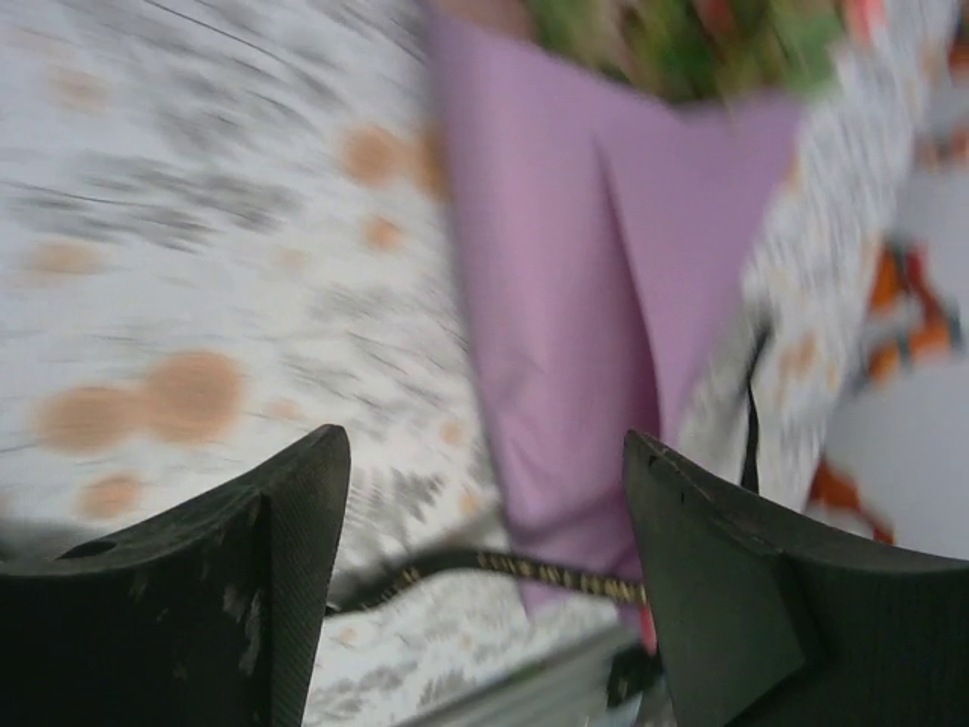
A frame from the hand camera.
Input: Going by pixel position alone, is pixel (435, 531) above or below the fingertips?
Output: below
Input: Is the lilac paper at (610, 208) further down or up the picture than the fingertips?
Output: up
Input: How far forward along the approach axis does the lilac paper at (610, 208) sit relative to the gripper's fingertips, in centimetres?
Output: 19.0
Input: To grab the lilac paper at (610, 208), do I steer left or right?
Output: right
